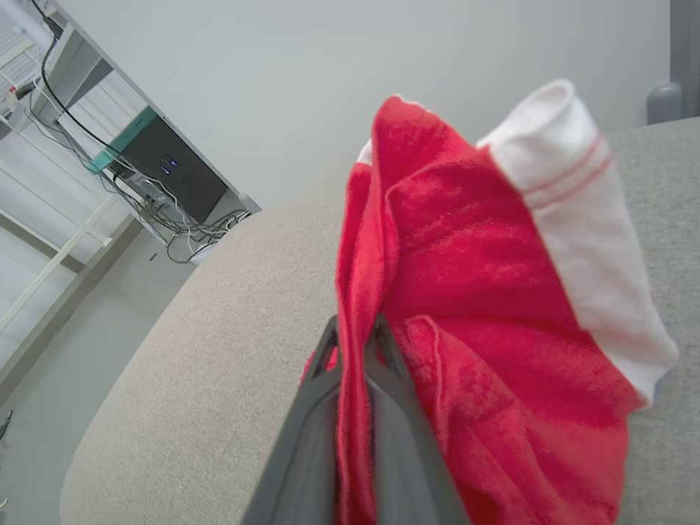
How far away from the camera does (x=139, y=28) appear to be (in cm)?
66.5

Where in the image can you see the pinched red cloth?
[440,240]

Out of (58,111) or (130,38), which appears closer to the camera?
(130,38)

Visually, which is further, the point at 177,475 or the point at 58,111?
the point at 58,111

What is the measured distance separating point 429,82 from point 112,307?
1.592 metres

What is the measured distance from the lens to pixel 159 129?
134.4 centimetres

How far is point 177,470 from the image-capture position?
28.8 centimetres

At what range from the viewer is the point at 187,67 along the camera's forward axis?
701 millimetres

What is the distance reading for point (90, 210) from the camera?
188.1cm

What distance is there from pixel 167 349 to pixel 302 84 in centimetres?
49.6

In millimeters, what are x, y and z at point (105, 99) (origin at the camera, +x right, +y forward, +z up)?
(-1208, 1729, 805)

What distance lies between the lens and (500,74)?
0.506 m

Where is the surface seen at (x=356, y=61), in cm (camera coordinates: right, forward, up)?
(1.0, 57.5, 32.5)

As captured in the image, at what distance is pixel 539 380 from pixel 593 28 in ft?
1.646

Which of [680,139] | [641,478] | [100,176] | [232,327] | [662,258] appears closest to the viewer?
[641,478]

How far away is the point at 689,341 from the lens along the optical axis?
162 mm

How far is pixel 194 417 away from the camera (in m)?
0.317

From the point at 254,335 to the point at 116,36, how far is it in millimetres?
740
